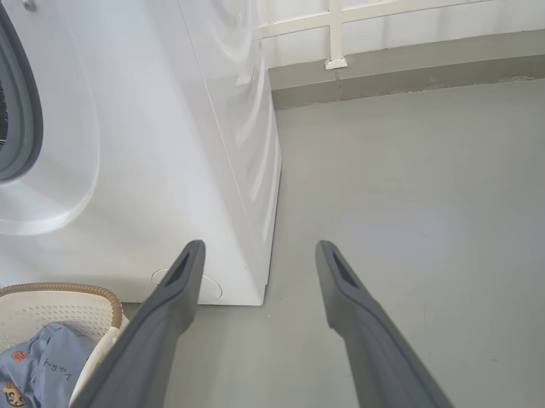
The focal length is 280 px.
Along the camera's viewing axis, the washing machine at (160, 141) is 21.7 cm out.
Seen from the camera, the spot at pixel (326, 153) lies at a depth of 67.5 cm.
In the depth comparison of the spot at pixel (33, 120) and the spot at pixel (378, 206), the closer one is the spot at pixel (33, 120).
Comparing the spot at pixel (356, 107) and the spot at pixel (284, 159), the smaller distance from the camera belongs to the spot at pixel (284, 159).
The spot at pixel (523, 304) sits 37.2 cm from the camera.
